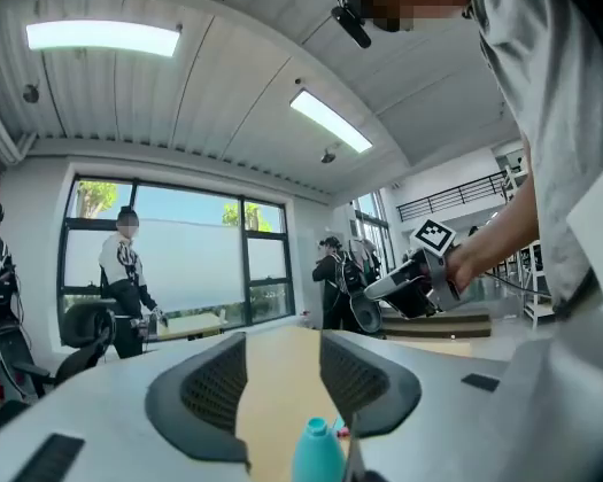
### Is the point at <300, 290> further back in the scene than the point at <200, 160>?
Yep.

### How far are the point at <219, 161> and the point at <425, 126> from each other? Tell me briefly.
Somewhere around 10.3 feet.

### Between the point at <335, 131> and the point at <218, 137>, what's the distance? Tell me briefly.
Estimated: 4.8 feet.

### Which object, the point at <218, 137> or the point at <219, 161>, has more distance to the camera? Tell me briefly.
The farther one is the point at <219, 161>.

### Which is at a greater distance from the camera, the point at <133, 138> or the point at <425, 126>? Tell me briefly.
The point at <425, 126>.

### Find the depth of the point at <335, 131>. Tell me briefly.
It's 5.7 feet away.

